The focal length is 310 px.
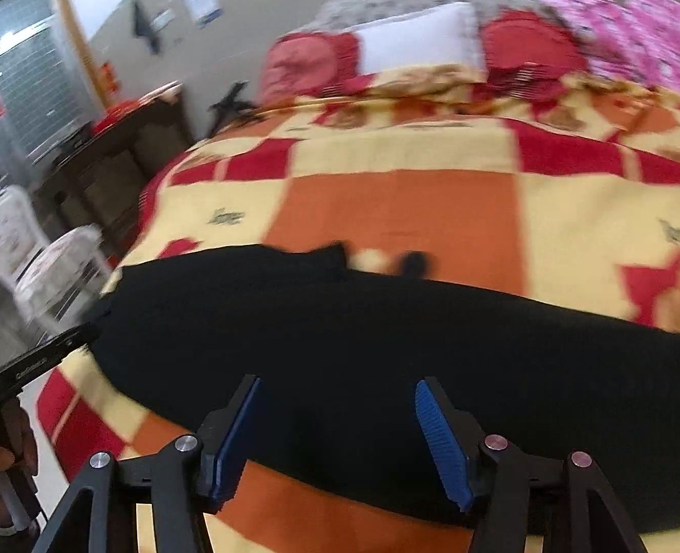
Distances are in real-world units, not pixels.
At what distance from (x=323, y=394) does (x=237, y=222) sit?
0.26 meters

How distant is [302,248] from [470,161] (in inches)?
7.04

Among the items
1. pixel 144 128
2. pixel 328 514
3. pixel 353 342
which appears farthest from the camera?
pixel 144 128

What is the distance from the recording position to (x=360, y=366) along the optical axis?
158mm

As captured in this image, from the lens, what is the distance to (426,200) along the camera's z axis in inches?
10.34

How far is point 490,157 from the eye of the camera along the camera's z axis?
25.7cm

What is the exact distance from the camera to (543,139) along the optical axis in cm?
23.1

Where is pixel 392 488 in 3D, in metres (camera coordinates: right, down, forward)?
(0.025, 0.097, 0.119)

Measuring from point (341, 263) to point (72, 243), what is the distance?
150.7cm

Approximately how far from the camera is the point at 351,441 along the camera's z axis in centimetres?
13.6

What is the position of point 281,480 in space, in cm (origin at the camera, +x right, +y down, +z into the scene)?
(-3.1, 10.9, 14.0)

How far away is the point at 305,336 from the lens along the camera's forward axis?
0.18m

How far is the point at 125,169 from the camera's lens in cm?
192.3

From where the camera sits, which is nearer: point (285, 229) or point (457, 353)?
point (457, 353)

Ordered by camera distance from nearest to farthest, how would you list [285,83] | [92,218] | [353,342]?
1. [353,342]
2. [285,83]
3. [92,218]

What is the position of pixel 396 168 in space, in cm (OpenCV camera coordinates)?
(5.5, -10.7, 29.3)

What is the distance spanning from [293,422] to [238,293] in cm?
10.6

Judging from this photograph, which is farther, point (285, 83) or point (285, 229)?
point (285, 83)

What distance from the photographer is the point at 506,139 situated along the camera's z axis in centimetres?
24.8

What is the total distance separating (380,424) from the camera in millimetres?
137

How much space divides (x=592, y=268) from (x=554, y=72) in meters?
0.64

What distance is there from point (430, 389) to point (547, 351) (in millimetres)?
79

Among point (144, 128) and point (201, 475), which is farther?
point (144, 128)
